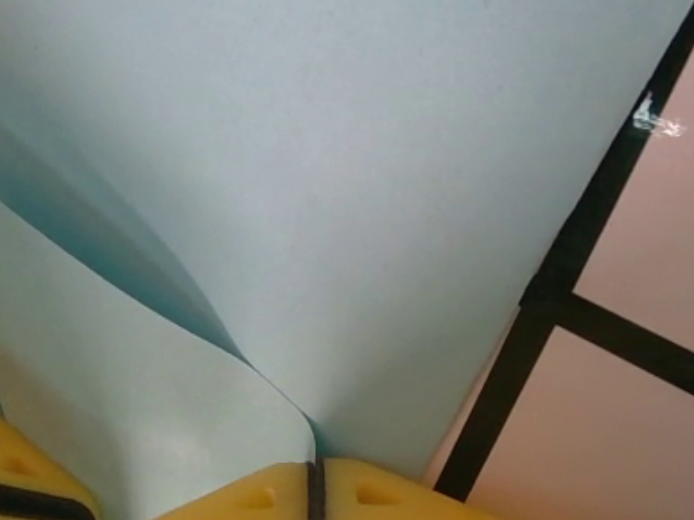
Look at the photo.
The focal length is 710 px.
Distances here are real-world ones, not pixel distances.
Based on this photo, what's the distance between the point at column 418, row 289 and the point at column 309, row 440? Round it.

Around 3 cm.

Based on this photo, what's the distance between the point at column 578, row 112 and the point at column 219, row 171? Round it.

Around 5 cm.

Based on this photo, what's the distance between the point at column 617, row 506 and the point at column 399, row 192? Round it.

Around 4 cm.

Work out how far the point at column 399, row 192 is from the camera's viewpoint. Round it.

I'd say 8 cm.

